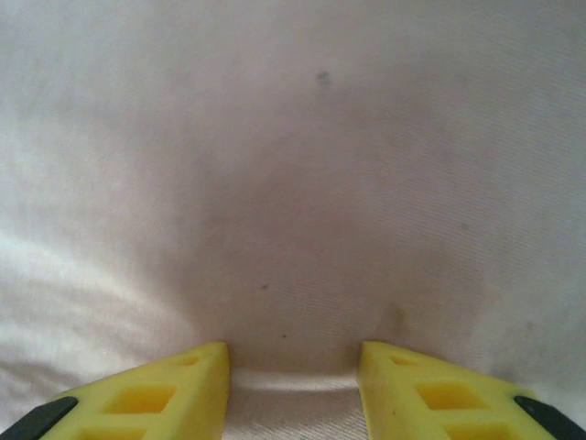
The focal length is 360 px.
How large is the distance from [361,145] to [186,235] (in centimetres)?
4.8

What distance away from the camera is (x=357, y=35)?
0.242ft

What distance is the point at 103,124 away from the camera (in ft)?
0.28

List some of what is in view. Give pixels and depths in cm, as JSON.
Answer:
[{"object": "flat pink t-shirt", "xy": [293, 183], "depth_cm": 8.4}]

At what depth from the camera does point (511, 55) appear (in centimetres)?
7.2

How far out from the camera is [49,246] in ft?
0.32

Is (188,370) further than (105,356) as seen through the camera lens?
No

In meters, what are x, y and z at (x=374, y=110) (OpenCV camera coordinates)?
(0.018, -0.024, 0.078)

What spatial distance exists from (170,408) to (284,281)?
0.04 m

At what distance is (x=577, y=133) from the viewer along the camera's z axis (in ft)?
0.24

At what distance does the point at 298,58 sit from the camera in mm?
76

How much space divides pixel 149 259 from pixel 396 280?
63 mm

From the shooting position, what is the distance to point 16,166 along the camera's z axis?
91 mm

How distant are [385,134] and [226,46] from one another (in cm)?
3.9

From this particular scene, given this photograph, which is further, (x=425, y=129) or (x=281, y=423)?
(x=281, y=423)

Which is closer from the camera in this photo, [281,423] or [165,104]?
[165,104]

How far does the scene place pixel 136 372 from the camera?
0.07 metres

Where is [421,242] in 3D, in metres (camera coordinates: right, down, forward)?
(0.030, 0.004, 0.084)
